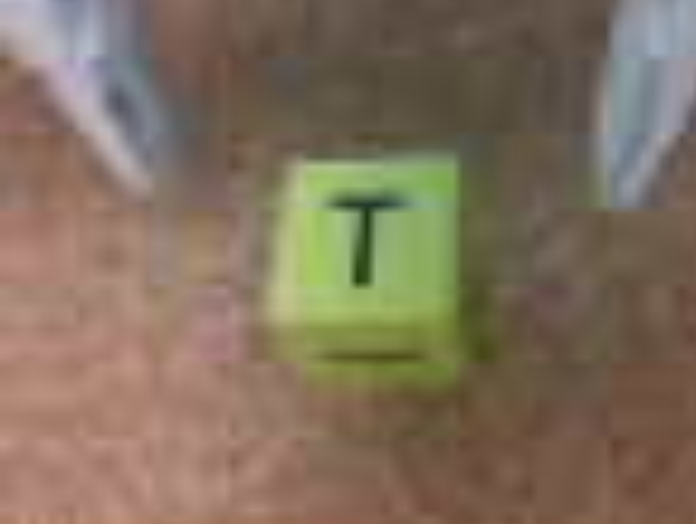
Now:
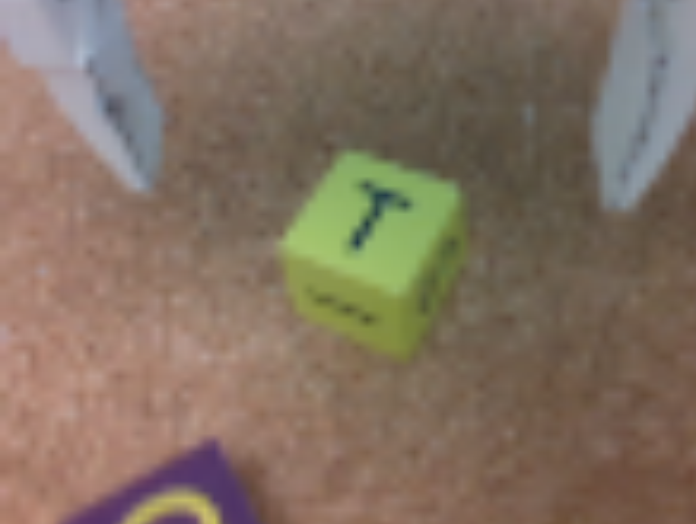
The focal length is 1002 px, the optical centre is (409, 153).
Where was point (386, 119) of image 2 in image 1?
[304, 104]
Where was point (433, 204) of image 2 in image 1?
[433, 186]
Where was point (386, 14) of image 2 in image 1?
out of view
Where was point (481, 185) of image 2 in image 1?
[451, 138]
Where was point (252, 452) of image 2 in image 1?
out of view
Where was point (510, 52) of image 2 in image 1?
out of view
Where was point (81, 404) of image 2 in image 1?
out of view
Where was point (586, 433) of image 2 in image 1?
out of view
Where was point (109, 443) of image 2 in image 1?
out of view
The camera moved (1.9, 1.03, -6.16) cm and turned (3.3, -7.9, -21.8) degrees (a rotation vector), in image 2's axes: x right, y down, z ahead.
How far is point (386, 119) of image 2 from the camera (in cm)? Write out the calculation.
In image 1: (304, 104)
Lens distortion: small
With the camera's turn undone = (304, 104) rotated by (-3.3, 7.9, 21.8) degrees = (454, 151)
Disparity in x = 454 - 386 = 68 px
Pixels from centre = 454 - 409 = 45 px
Depth = (focal length * move right - pixels from centre * move ahead) / disparity = (1002 * 1.9 - 45 * (-6.16)) / 68 = (1903.8 - (-277.2)) / 68 = 2181 / 68 = 32.1 cm
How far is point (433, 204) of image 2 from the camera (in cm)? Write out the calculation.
In image 1: (433, 186)
Lens distortion: small
With the camera's turn undone = (433, 186) rotated by (-3.3, 7.9, 21.8) degrees = (544, 276)
Disparity in x = 544 - 433 = 111 px
Pixels from centre = 544 - 409 = 135 px
Depth = (focal length * move right - pixels from centre * move ahead) / disparity = (1002 * 1.9 - 135 * (-6.16)) / 111 = (1903.8 - (-831.6)) / 111 = 2735.4 / 111 = 24.6 cm
